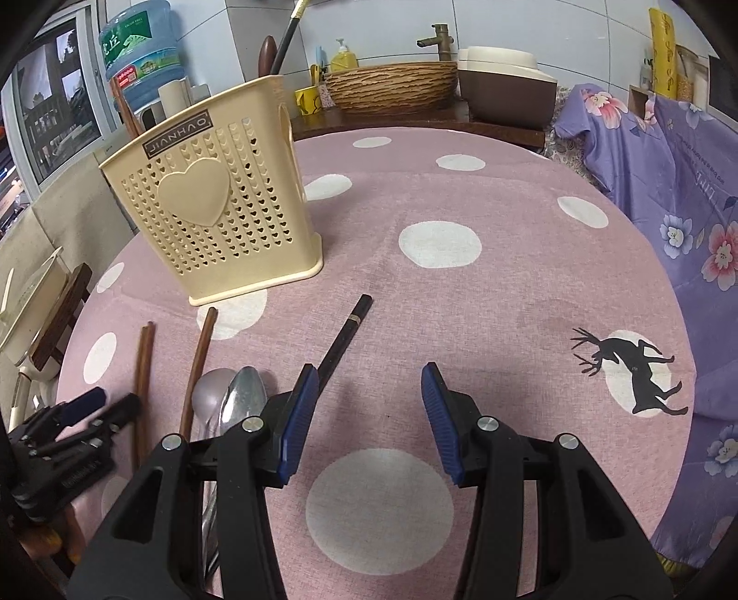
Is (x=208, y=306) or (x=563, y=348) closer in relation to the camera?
(x=563, y=348)

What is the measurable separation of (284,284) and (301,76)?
1042 millimetres

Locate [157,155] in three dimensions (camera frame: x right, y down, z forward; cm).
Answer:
(-13.5, -9.1, 12.6)

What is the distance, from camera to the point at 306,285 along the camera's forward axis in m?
0.220

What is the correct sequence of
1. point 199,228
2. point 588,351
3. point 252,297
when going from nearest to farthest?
point 588,351, point 199,228, point 252,297

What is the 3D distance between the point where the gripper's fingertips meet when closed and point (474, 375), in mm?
62

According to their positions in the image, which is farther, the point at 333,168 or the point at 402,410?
the point at 333,168

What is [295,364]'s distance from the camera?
0.171 metres

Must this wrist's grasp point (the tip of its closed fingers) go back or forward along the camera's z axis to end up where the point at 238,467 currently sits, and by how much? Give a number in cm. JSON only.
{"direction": "back", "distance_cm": 7.2}

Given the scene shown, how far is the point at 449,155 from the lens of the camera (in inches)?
14.63

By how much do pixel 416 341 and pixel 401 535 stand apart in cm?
11.2

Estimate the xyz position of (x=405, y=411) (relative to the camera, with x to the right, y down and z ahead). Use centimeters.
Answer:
(1.9, 6.0, 14.1)

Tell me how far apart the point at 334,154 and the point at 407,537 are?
1.621 ft

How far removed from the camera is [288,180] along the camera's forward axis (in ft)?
0.555

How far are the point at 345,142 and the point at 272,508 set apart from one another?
54.5 centimetres

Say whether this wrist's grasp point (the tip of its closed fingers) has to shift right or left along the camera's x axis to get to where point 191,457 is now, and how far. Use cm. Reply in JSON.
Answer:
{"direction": "left", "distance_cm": 5.5}

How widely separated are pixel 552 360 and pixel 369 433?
116 millimetres

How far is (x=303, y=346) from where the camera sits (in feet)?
0.591

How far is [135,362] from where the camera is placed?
189 millimetres

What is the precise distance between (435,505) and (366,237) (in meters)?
0.214

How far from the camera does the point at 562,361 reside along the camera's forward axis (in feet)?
0.466

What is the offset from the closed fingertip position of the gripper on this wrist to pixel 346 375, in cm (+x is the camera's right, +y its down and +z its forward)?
(-1.5, 0.8, 3.2)

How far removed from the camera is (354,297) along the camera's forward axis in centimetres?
20.2

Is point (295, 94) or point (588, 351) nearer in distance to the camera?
point (588, 351)

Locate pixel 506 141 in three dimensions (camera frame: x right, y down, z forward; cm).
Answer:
(30.4, -34.9, 50.8)

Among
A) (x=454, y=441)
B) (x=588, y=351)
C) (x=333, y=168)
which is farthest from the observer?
(x=333, y=168)

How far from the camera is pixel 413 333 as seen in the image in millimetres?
175
